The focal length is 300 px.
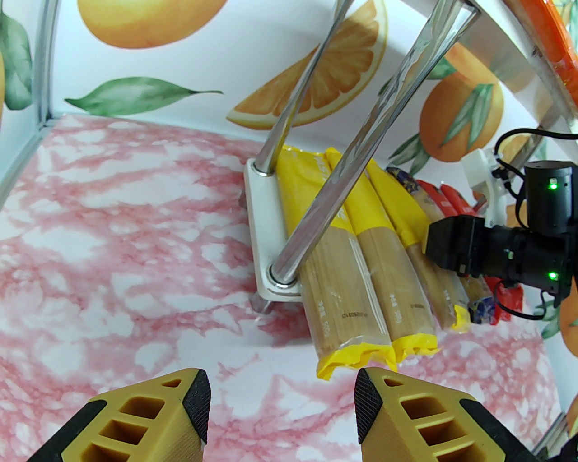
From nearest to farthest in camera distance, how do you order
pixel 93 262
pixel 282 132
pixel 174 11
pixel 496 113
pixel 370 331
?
pixel 370 331 < pixel 93 262 < pixel 282 132 < pixel 174 11 < pixel 496 113

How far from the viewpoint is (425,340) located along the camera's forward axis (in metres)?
0.265

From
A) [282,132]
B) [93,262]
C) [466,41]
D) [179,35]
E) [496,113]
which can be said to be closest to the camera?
[93,262]

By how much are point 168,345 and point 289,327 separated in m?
0.134

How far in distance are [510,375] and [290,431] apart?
1.524ft

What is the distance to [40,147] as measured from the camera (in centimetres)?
34.8

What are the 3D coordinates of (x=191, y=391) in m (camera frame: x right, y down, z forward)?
(-0.025, 0.044, 0.073)

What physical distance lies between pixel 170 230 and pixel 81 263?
0.390 feet

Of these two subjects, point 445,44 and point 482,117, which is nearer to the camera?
point 445,44

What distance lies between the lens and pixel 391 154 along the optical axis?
0.651 m

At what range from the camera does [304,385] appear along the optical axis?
28.7 cm

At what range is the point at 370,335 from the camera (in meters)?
0.230

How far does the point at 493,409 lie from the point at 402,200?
1.278 feet

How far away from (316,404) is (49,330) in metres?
0.280

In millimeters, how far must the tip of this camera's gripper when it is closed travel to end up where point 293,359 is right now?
230

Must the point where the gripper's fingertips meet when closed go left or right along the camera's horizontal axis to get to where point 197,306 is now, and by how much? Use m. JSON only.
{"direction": "left", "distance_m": 0.082}

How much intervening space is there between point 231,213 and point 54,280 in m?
0.248

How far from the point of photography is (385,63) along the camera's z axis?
0.479 meters

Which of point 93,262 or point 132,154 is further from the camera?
point 132,154

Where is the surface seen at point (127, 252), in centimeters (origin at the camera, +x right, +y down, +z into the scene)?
(-17.2, 2.2, 31.1)

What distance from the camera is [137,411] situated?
2.60 inches

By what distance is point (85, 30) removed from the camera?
1.111ft

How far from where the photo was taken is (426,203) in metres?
0.426

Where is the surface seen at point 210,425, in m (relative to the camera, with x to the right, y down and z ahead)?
(-0.063, 0.173, 0.227)

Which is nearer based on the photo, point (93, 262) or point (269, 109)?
point (93, 262)

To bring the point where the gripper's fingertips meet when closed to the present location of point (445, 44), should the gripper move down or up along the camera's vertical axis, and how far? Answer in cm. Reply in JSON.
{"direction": "up", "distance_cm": 13.9}

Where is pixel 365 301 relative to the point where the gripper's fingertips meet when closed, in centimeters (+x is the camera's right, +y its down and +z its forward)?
(7.9, 1.4, 16.2)
